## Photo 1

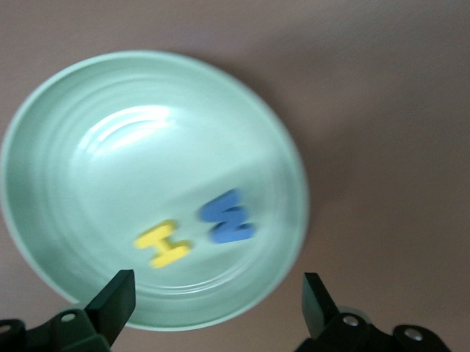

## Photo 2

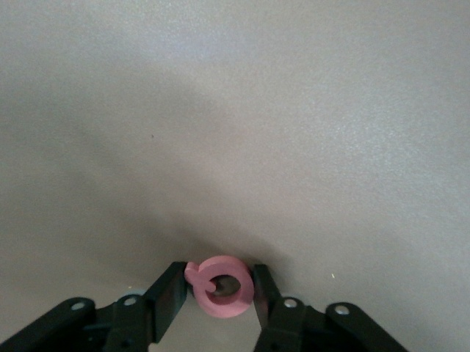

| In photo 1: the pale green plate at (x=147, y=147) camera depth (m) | 0.19 |
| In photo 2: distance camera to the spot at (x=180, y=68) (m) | 0.13 |
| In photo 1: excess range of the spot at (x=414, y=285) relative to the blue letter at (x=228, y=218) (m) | 0.03 |
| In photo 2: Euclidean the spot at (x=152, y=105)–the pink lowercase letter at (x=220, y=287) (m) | 0.10 |
